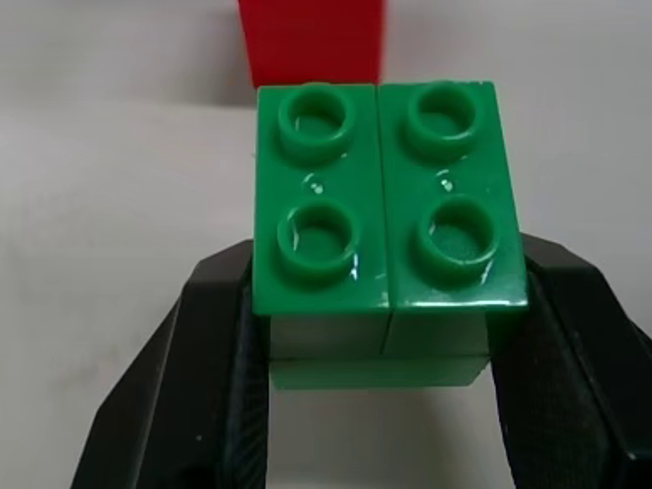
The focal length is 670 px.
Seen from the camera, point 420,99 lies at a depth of 0.085 meters.
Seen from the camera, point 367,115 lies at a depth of 0.086 meters.
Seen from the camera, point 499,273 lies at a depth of 0.077 meters.
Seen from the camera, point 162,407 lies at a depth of 0.063 meters.
